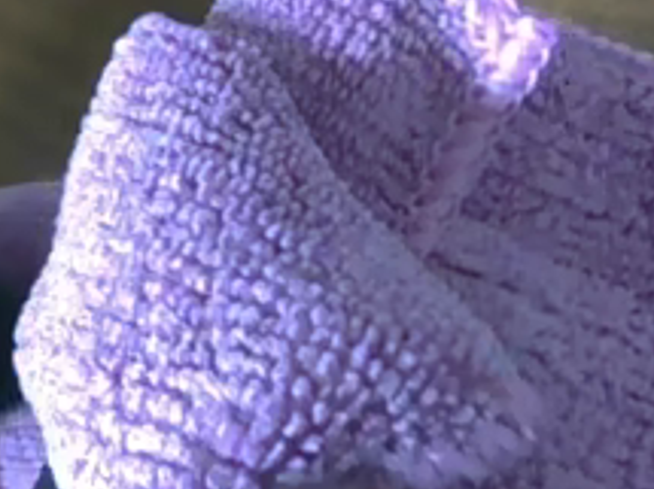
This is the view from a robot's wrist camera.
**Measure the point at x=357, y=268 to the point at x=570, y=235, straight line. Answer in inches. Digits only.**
2.2

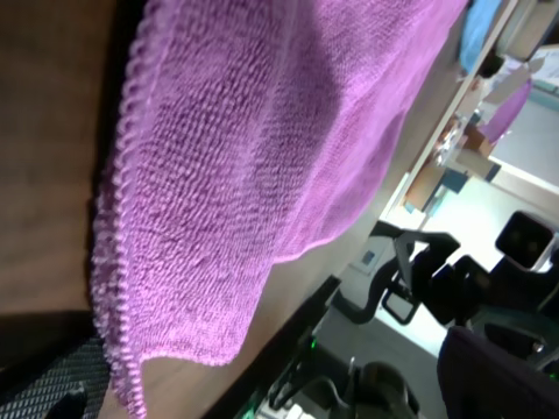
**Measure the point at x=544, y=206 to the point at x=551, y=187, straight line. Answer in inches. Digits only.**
6.1

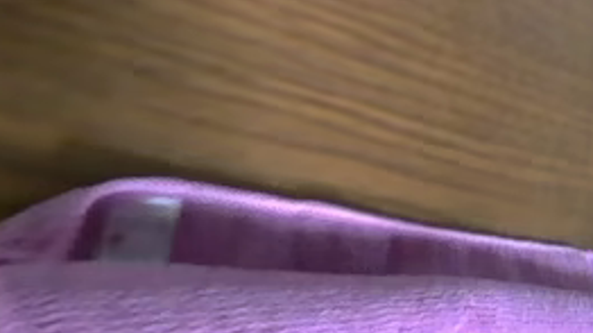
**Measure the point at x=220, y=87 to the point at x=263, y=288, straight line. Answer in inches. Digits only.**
2.6

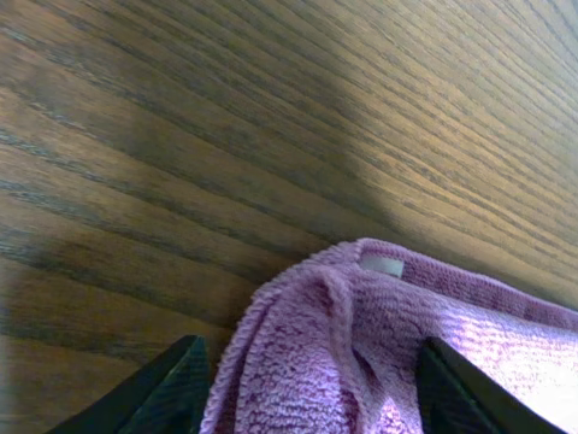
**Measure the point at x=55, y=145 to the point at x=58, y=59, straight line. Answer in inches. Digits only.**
0.8

